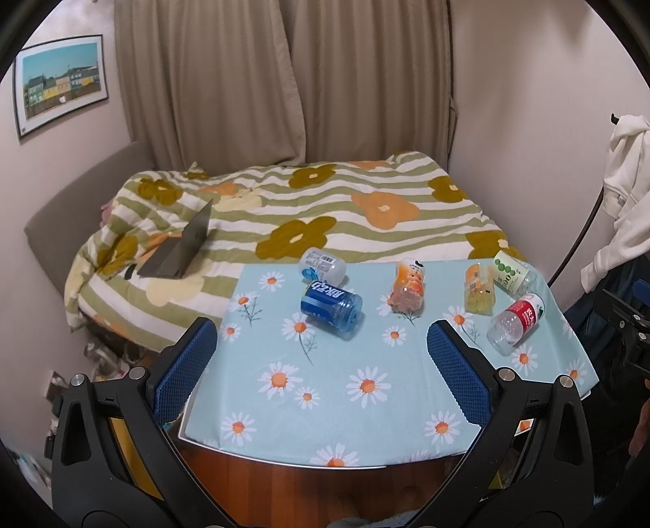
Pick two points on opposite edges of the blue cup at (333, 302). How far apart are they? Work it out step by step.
Actual size ≈ 6.3 cm
Opposite edges: (323, 323), (341, 288)
Apparent size = sqrt((341 - 323)^2 + (323 - 288)^2) = 39 px
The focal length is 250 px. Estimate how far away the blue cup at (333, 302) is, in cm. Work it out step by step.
Depth = focal length * actual size / apparent size = 250 * 6.3 / 39 = 40.4 cm
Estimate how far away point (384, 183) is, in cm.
122.8
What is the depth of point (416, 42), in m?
1.080
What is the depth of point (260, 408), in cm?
30.1
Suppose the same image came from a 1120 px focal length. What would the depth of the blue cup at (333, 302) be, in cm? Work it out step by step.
Depth = focal length * actual size / apparent size = 1120 * 6.3 / 39 = 180.9 cm
